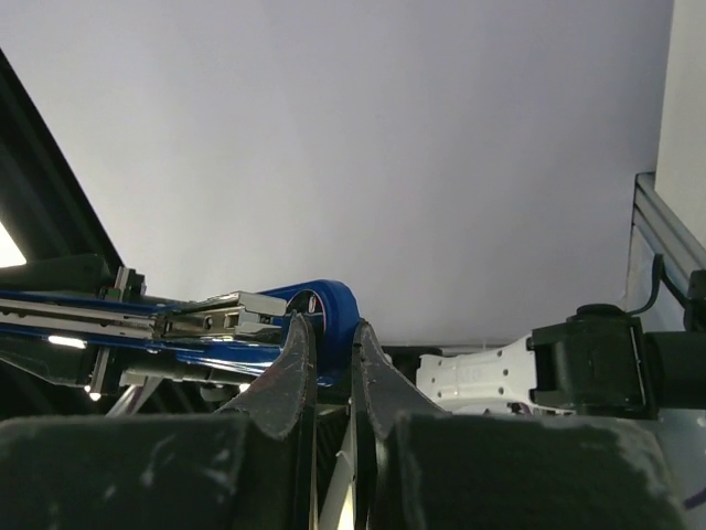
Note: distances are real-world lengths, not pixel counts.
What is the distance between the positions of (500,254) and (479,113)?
0.738 feet

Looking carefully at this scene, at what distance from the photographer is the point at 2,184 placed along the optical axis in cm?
180.1

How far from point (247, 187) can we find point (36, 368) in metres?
0.518

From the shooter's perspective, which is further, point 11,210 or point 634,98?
point 11,210

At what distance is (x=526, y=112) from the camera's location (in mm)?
565

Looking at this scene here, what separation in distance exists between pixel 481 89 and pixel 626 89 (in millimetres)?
171

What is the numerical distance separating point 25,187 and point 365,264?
1856mm

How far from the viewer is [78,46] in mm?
655

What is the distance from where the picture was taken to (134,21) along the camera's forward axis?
61.2 centimetres

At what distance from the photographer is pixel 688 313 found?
1.328 ft

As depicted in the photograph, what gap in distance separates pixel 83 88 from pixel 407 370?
67.5 cm

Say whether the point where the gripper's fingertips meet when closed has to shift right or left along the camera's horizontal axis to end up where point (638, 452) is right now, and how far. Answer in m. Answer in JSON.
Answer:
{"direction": "right", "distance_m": 0.025}

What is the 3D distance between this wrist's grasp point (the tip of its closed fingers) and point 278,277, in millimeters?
688

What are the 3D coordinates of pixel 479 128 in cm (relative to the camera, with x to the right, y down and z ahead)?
(17.3, -19.2, 59.0)

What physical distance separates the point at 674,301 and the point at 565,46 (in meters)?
0.321

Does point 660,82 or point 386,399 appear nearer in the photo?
point 386,399

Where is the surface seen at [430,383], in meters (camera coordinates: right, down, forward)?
(0.090, 0.134, 0.502)

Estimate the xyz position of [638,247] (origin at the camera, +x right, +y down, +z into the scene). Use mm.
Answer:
(388, -28, 582)

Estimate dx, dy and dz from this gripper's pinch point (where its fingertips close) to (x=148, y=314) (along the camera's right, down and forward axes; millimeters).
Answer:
(-114, 6, 98)

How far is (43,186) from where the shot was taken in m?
1.906

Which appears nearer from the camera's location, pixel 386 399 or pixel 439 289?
pixel 386 399

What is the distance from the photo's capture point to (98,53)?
2.144 ft

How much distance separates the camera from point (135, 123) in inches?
27.84

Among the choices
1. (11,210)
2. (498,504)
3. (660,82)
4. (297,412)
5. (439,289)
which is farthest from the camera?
(11,210)

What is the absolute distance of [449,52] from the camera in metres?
0.549

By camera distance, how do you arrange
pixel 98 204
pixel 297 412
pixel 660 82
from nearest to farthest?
pixel 297 412 < pixel 660 82 < pixel 98 204

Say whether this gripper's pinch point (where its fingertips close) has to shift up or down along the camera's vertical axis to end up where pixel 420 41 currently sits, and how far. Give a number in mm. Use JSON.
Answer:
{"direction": "up", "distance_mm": 311}
